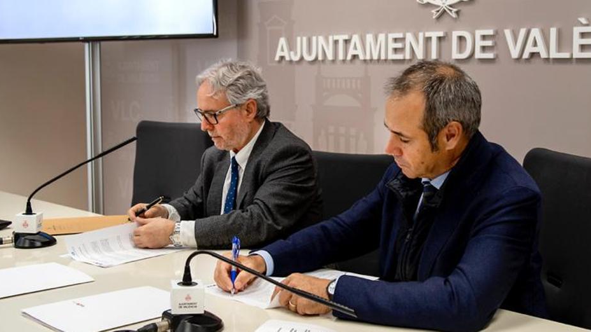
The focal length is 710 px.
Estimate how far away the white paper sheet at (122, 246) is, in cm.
202.1
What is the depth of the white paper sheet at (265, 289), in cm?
162.1
